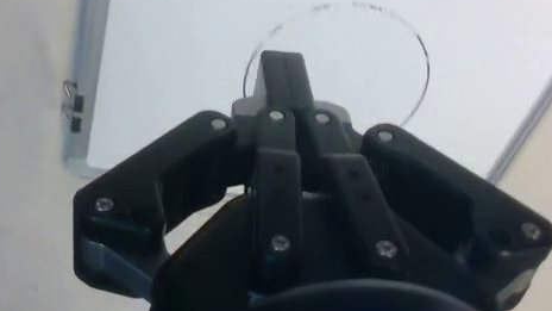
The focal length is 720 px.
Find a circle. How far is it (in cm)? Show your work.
Position in the image: (365, 57)
Opposite edges: (265, 36), (427, 86)
Span in pixels = √((427 − 265)² + (86 − 36)²) = 170 px
Actual span ≈ 14.3 cm
Depth = focal length × actual span / span in pixels = 720 × 14.3 / 170 = 60.6 cm
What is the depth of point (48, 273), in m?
0.800
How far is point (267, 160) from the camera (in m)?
0.162
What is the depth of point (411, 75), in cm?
59.3
